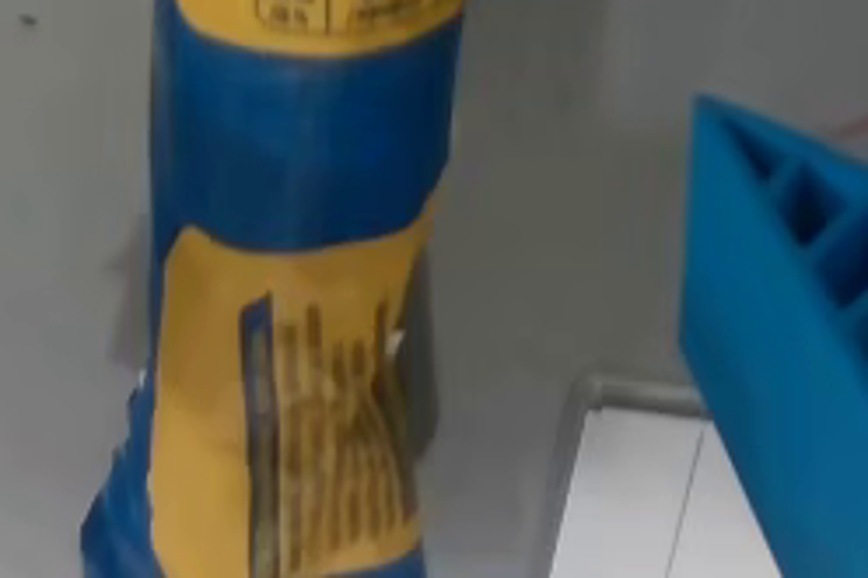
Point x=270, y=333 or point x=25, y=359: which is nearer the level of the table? point x=25, y=359
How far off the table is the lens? 22.7 centimeters
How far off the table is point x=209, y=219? 2.9 centimeters
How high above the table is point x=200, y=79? 2.8 centimeters
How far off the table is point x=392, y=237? 3.0 centimeters
